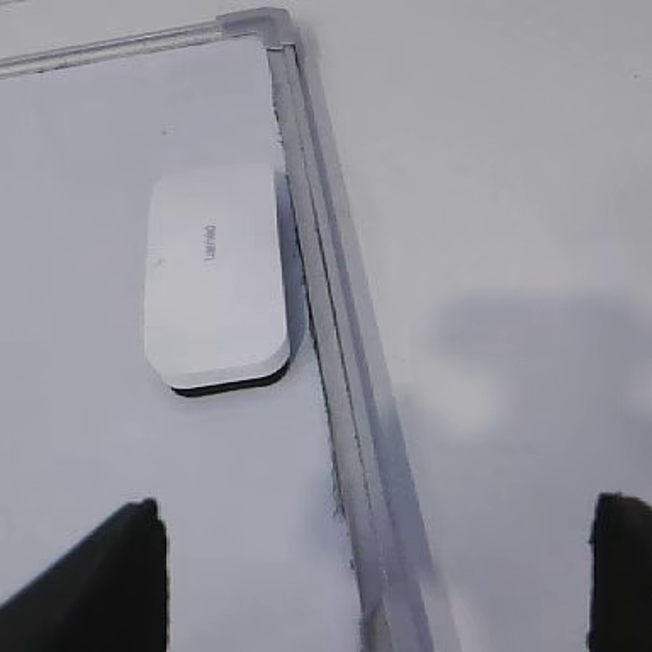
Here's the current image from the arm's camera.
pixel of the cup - Not in this picture.
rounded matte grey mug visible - No.
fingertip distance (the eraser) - 27.4 cm.
